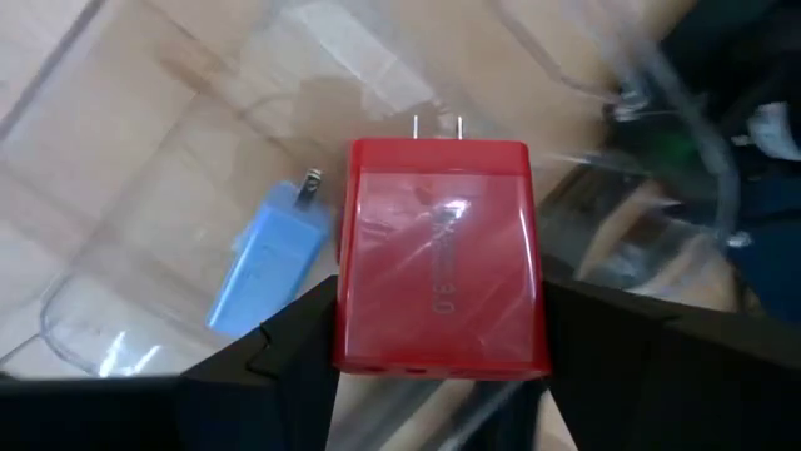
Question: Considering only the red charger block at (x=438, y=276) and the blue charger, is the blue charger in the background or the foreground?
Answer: the background

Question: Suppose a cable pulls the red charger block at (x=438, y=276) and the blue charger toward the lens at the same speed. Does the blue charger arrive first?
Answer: no

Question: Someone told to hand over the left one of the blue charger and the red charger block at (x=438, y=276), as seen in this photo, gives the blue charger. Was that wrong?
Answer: no

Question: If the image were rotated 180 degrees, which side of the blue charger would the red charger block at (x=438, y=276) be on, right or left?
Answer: left

